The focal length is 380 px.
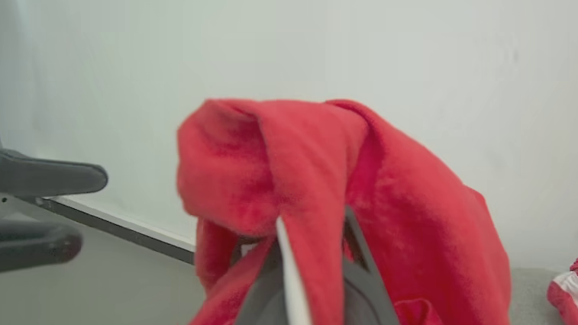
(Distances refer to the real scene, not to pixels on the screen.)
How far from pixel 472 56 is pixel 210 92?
478 mm

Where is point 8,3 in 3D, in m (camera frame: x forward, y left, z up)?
(0.911, 0.637, 0.360)

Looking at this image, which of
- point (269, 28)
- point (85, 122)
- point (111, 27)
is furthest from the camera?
point (85, 122)

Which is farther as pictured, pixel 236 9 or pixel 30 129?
pixel 30 129

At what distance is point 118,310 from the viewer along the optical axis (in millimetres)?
796

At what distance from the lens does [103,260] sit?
3.096 feet

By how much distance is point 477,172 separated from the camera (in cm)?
60.1

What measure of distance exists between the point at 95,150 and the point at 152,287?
1.171 feet

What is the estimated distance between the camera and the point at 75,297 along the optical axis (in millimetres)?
822

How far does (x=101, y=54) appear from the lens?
0.847m

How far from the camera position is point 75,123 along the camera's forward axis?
94.2cm

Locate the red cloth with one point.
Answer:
(325,161)

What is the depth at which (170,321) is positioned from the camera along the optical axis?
2.546 feet

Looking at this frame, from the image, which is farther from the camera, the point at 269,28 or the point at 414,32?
the point at 269,28

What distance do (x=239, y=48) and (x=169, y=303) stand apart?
21.89 inches

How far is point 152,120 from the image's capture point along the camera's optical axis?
84.4 centimetres

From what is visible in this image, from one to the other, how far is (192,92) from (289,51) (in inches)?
8.96

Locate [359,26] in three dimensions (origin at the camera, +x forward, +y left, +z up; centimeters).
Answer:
(61.3, -11.1, 21.9)
